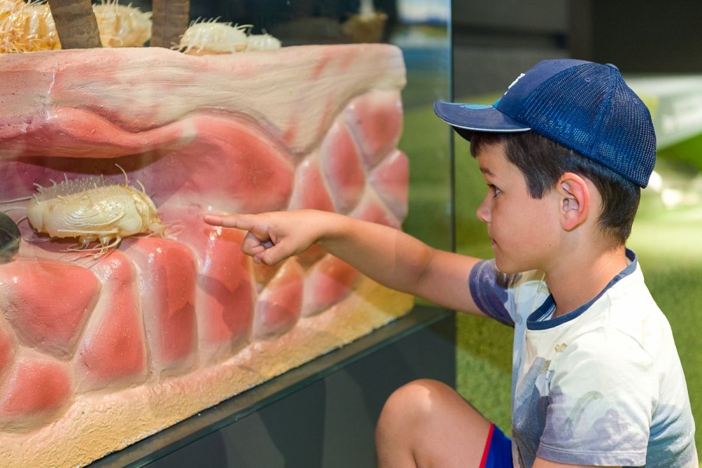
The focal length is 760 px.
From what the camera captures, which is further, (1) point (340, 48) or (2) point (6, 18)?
(1) point (340, 48)

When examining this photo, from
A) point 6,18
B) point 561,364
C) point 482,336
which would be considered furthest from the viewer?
point 482,336

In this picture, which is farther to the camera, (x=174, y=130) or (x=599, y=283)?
(x=174, y=130)

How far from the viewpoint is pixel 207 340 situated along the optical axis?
108 centimetres

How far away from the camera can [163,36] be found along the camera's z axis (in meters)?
1.09

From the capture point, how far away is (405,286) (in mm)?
1140

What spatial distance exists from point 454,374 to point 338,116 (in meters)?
0.60

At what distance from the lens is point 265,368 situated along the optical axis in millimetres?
1177

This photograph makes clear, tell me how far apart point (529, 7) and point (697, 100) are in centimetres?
38

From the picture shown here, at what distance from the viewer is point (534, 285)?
1.03 metres

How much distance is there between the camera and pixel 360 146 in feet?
4.51

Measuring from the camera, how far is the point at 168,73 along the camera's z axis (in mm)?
987

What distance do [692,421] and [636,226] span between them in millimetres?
666

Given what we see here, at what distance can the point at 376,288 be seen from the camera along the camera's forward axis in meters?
1.42

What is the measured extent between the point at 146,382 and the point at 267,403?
7.2 inches

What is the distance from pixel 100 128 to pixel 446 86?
832 millimetres

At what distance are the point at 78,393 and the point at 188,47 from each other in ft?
1.64

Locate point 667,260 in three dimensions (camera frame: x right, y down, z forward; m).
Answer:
(0.62, 0.05, 1.48)

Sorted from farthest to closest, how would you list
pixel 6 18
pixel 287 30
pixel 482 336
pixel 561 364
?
pixel 482 336 → pixel 287 30 → pixel 6 18 → pixel 561 364

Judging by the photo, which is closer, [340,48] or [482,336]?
[340,48]

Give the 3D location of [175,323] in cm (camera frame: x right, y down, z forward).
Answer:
(-24, 12, 102)

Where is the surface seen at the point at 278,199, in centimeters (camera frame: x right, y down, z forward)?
(-11, -5, 118)

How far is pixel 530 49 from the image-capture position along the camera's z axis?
61.6 inches
